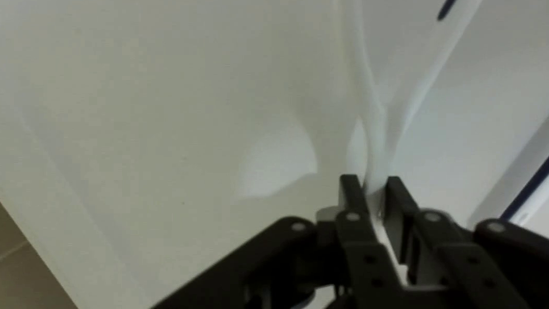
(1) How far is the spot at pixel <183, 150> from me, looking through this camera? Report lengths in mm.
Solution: The camera is 195 millimetres from the spot at pixel <183, 150>.
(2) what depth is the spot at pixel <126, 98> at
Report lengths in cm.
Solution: About 19.3 centimetres from the camera.
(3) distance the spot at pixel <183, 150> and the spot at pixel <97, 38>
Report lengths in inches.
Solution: Roughly 2.6 inches.
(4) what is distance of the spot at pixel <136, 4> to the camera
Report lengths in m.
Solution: Roughly 0.177 metres.
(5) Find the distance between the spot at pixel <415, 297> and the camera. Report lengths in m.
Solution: Close to 0.088 metres.
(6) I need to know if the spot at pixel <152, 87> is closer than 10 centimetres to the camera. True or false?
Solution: False.
